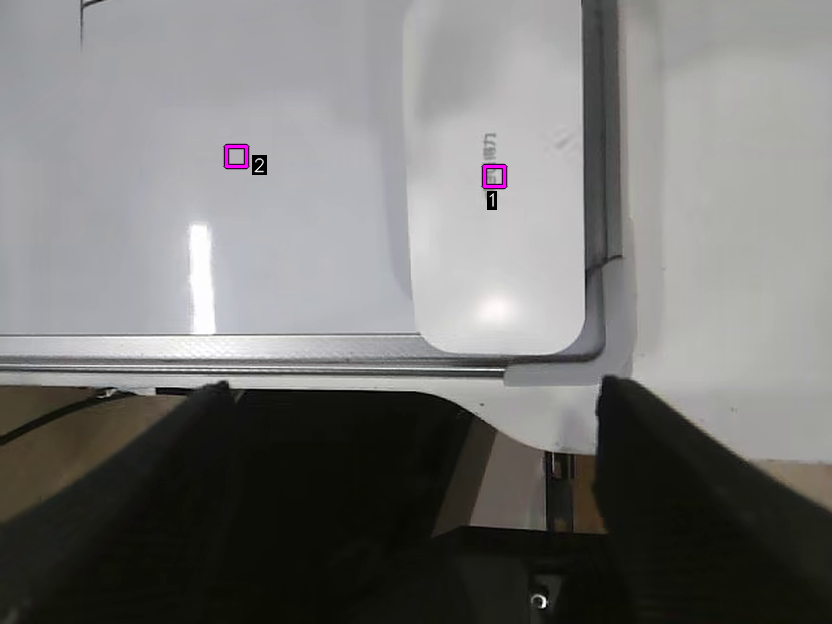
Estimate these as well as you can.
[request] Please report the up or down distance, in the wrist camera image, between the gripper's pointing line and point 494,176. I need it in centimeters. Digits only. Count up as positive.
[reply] 1.8
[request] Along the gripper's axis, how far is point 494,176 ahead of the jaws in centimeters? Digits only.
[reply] 11.4
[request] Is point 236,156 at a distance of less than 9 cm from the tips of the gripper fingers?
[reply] No
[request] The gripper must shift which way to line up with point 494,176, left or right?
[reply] right
